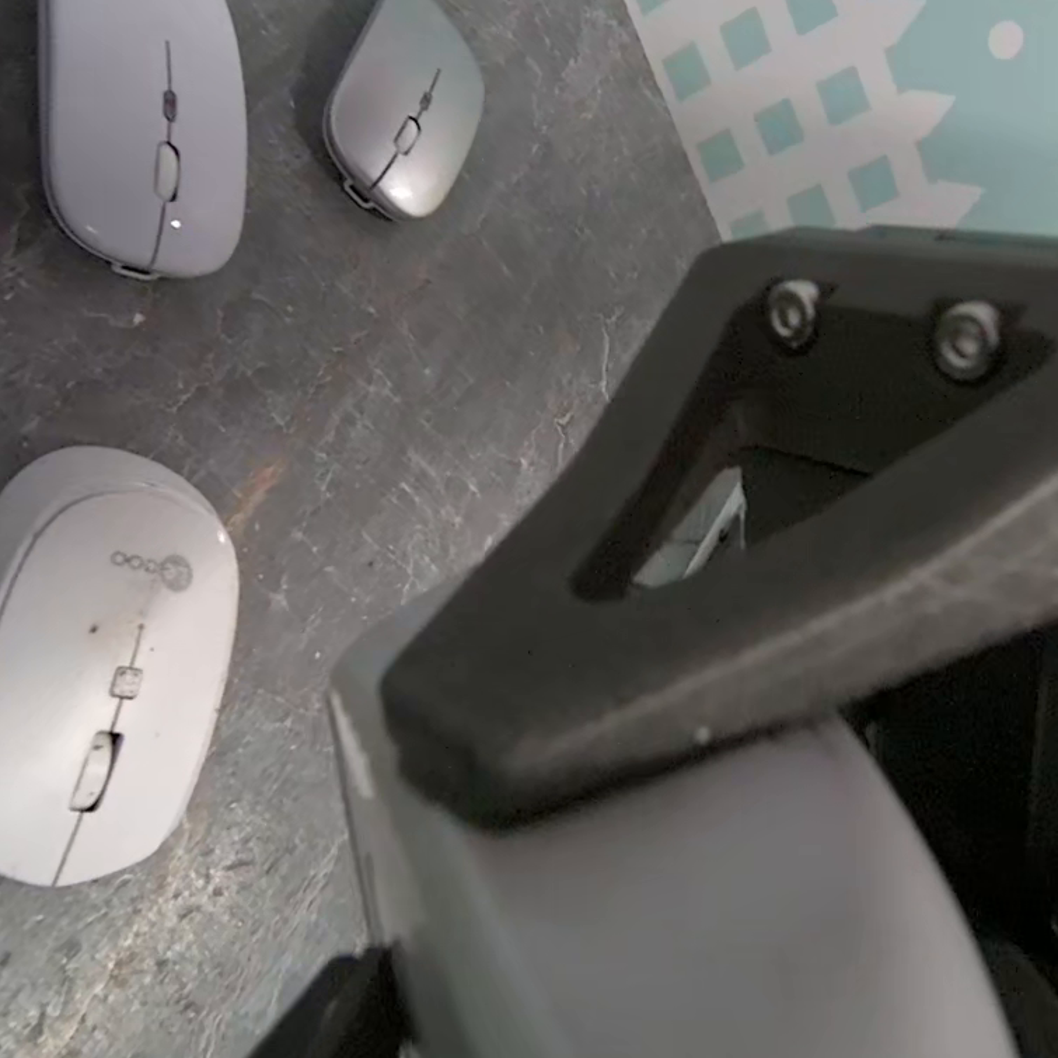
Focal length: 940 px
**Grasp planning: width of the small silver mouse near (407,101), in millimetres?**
56 mm

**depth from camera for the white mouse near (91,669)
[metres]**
0.22 m

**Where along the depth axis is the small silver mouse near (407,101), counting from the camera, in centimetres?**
37 cm

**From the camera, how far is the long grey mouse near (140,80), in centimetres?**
27 cm

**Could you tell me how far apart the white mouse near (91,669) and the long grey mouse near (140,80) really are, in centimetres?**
16 cm

